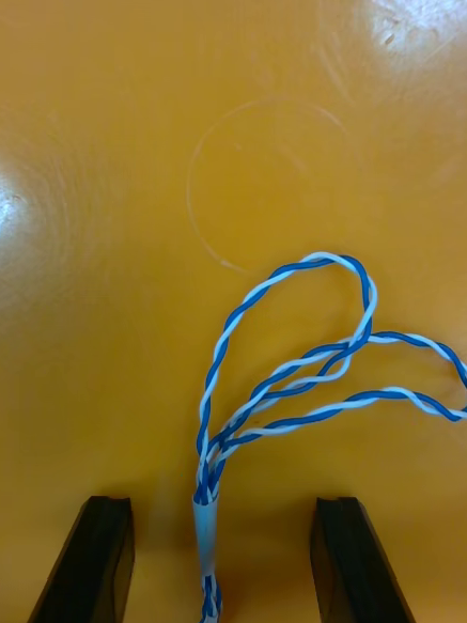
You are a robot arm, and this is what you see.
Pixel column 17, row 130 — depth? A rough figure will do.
3in
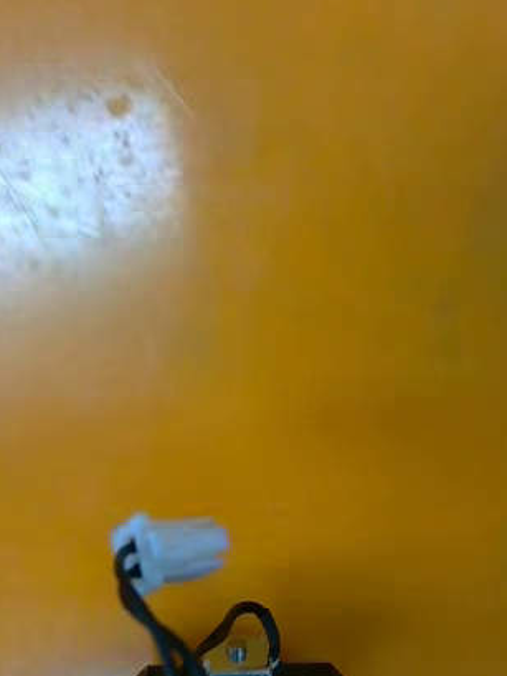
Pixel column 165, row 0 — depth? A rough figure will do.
4in
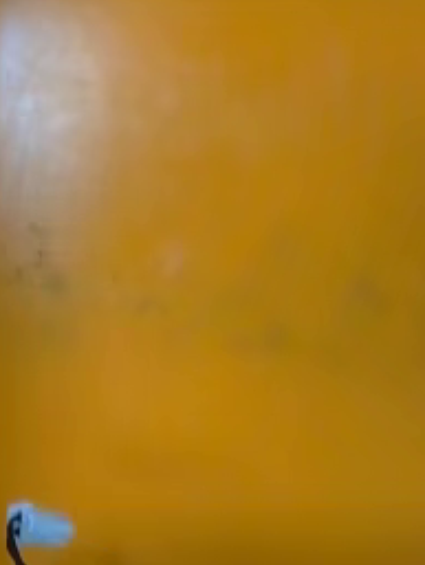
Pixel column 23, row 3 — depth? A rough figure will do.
6in
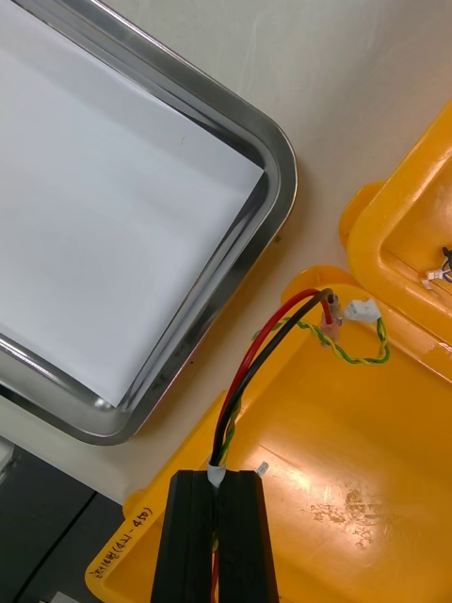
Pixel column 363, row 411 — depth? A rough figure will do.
11in
